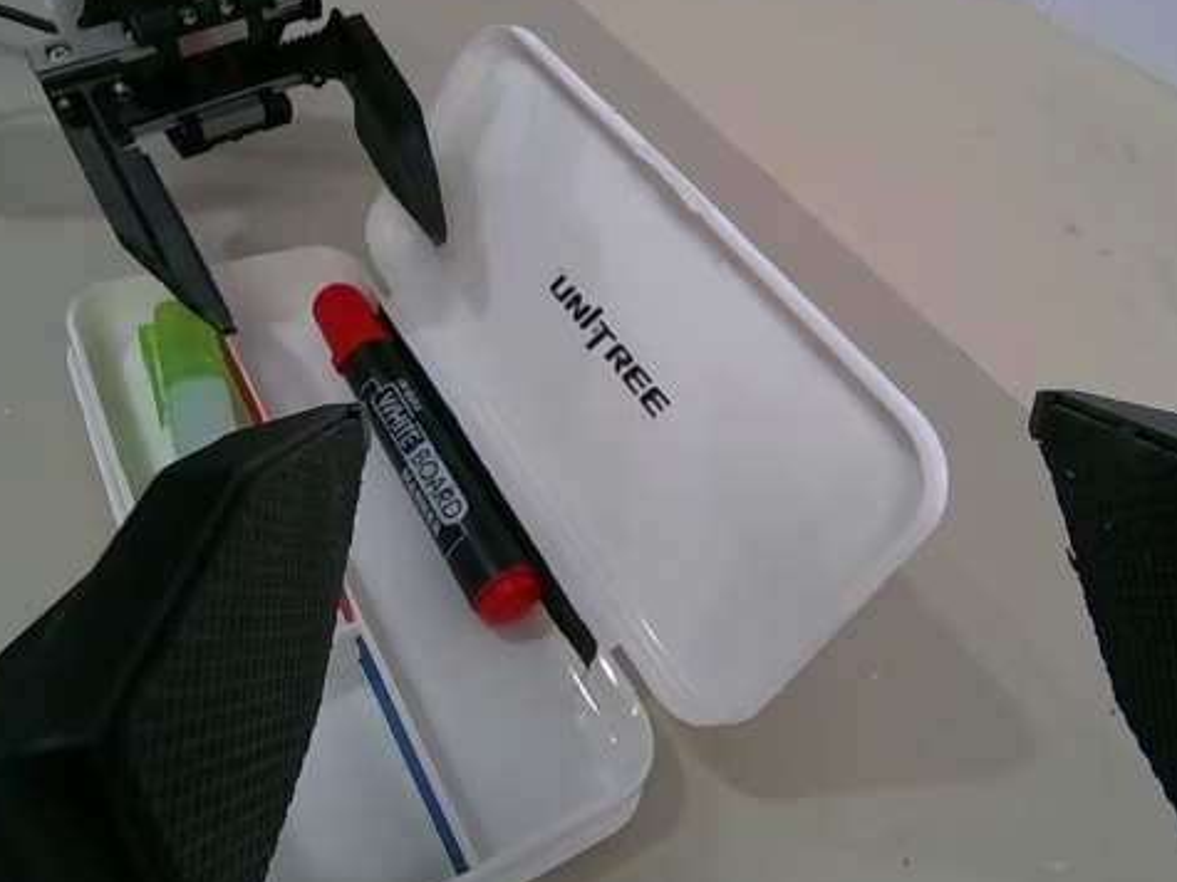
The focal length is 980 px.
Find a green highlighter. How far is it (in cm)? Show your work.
Position in the image: (189, 380)
Endpoints: (151, 384), (223, 365)
Size in pixels = √((223 − 151)² + (384 − 365)²) = 74 px
Real size ≈ 1.9 cm
Depth = focal length × real size ÷ size in pixels = 980 × 1.9 ÷ 74 = 25.2 cm
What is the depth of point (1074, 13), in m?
0.700
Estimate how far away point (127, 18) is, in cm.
24.8
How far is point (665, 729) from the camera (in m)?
0.227
